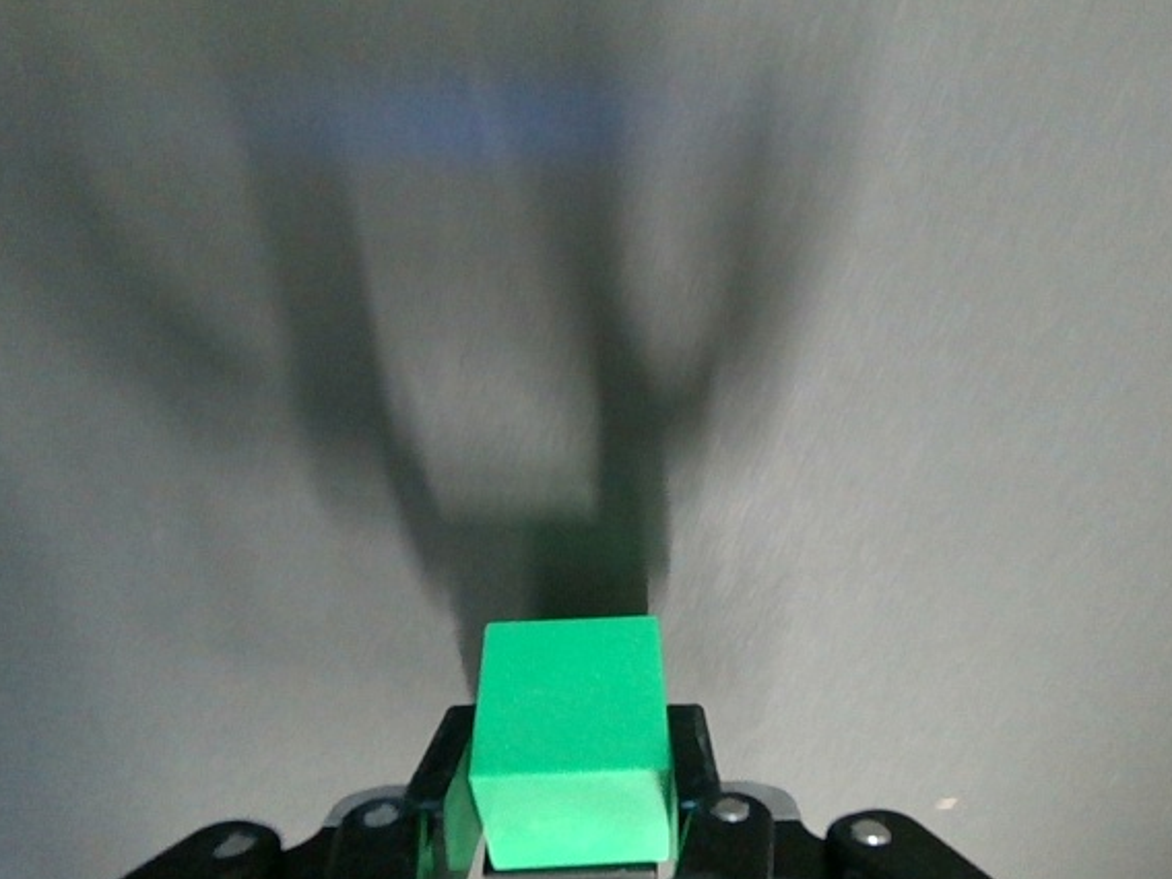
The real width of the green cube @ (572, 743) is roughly 3.4 cm.
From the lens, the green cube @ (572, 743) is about 13.7 cm away.
